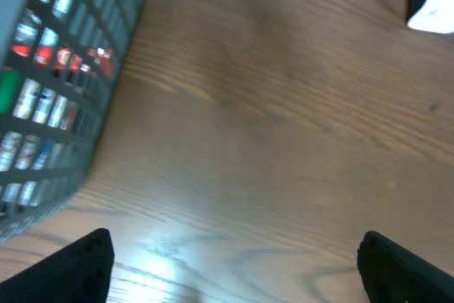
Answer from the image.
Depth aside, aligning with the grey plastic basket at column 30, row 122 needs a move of 5.5 inches to the left and 0.1 inches up.
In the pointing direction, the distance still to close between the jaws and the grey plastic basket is 4.2 inches.
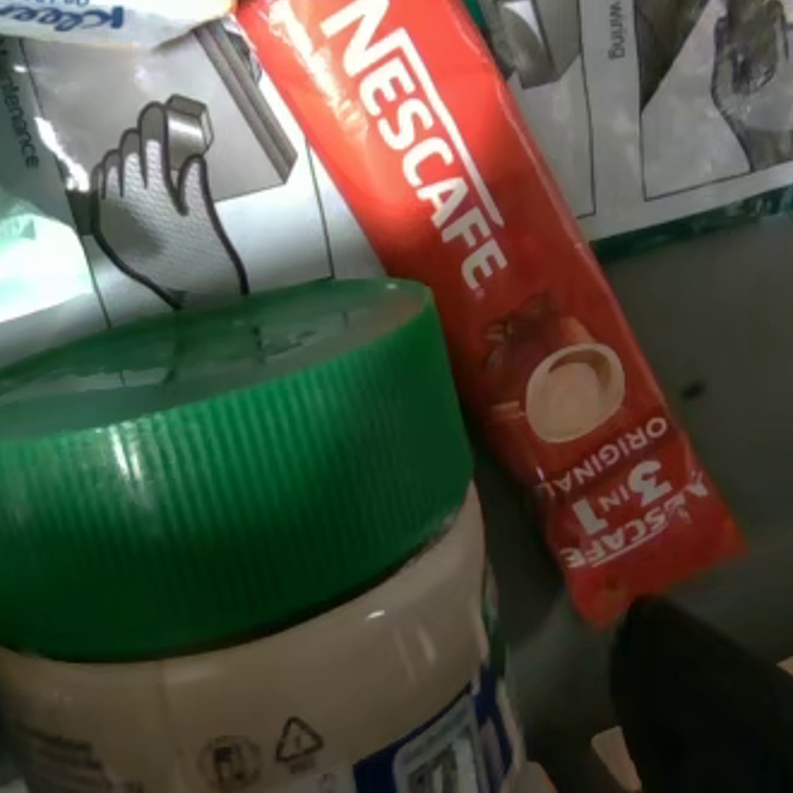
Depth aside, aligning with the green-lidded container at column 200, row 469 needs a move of 0.3 inches to the left and 1.3 inches up.
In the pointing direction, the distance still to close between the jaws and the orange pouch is 1.9 inches.
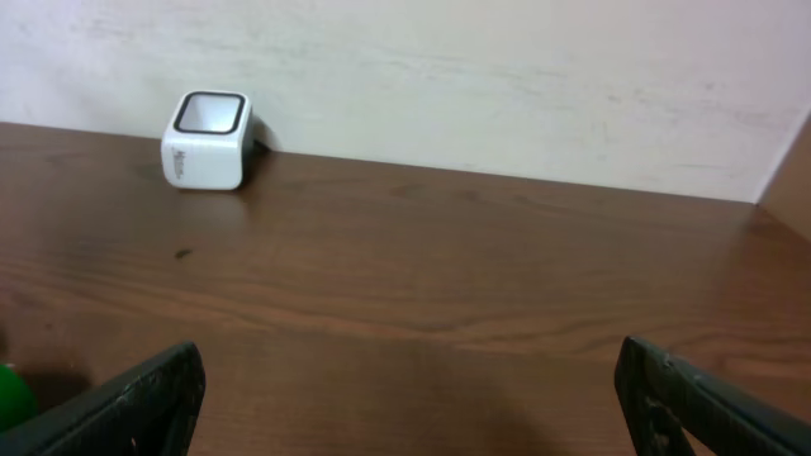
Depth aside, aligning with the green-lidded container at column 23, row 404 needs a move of 7.8 inches to the left and 4.0 inches down.
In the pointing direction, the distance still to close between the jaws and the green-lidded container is 3.2 inches.
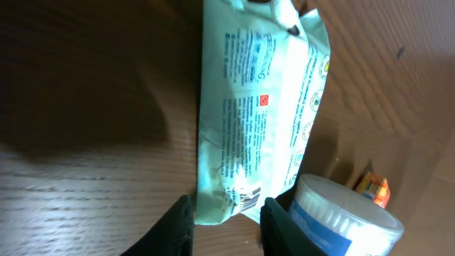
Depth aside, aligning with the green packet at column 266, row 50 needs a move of 0.7 inches to the right and 2.3 inches up.
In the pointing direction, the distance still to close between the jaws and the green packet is 1.4 inches.
